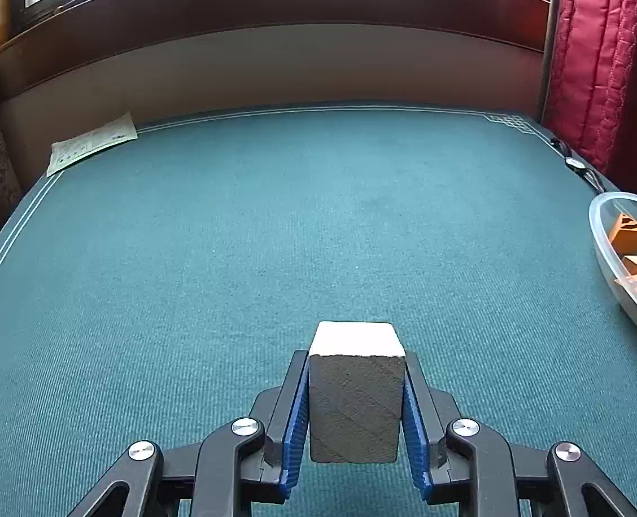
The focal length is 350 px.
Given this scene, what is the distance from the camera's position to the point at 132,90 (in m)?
0.459

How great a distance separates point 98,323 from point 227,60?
43.0 centimetres

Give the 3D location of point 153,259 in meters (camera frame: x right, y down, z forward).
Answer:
(-0.126, 0.000, 0.244)

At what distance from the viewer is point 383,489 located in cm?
13.2

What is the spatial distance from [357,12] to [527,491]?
0.570m

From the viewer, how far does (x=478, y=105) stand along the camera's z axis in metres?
0.529

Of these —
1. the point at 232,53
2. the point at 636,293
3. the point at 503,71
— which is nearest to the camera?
the point at 636,293

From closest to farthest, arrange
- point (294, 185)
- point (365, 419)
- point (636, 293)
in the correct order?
point (365, 419)
point (636, 293)
point (294, 185)

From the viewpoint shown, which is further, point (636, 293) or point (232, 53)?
point (232, 53)

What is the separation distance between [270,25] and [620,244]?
528mm

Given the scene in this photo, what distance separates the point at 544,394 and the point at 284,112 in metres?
0.441

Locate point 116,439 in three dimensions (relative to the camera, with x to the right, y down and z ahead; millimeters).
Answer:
(-111, 95, 145)

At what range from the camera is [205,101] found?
49.2cm

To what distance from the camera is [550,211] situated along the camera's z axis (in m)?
0.287

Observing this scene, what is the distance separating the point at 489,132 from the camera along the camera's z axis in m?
0.422

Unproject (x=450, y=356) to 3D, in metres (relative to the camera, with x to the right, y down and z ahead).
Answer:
(0.075, 0.056, 0.182)

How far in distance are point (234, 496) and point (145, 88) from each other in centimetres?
58.0

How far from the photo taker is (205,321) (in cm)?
20.4

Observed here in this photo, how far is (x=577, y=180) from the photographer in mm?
340

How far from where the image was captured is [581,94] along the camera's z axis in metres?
0.365

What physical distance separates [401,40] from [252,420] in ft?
1.840

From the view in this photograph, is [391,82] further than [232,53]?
Yes
